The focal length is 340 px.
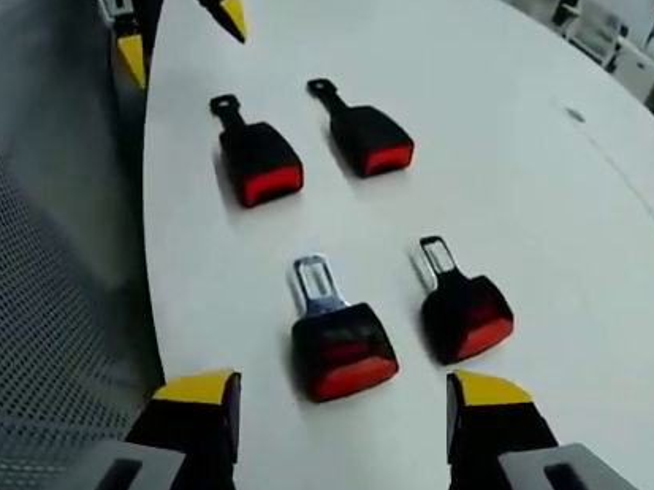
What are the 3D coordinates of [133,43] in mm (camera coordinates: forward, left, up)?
(203, 159, 158)

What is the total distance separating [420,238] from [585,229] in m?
0.209

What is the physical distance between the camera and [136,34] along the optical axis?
202mm

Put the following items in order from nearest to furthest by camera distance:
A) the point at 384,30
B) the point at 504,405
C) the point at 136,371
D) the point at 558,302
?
the point at 504,405 → the point at 136,371 → the point at 558,302 → the point at 384,30

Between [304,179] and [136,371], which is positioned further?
[304,179]

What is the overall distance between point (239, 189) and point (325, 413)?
0.546ft

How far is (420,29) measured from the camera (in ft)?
1.708

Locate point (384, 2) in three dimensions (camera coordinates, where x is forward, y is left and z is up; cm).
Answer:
(60.1, -12.9, 53.7)

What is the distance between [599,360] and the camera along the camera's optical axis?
209 mm

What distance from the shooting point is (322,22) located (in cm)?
48.0

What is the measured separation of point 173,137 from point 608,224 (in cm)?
49.4

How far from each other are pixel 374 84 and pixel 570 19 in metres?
2.881

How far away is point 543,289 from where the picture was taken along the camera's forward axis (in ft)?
0.794

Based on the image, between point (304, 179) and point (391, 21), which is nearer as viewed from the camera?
point (304, 179)

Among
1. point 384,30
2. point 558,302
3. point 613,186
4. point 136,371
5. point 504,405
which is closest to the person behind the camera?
point 504,405

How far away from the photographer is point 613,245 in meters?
0.281

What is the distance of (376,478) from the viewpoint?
16.3 cm

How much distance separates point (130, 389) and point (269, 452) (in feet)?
0.308

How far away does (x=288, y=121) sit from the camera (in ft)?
1.034

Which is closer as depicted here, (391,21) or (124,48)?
(124,48)

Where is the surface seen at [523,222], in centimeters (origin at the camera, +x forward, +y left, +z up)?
(27.9, -18.5, 1.7)

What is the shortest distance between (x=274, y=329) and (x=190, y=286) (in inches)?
2.52

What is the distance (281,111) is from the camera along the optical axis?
32.2 centimetres
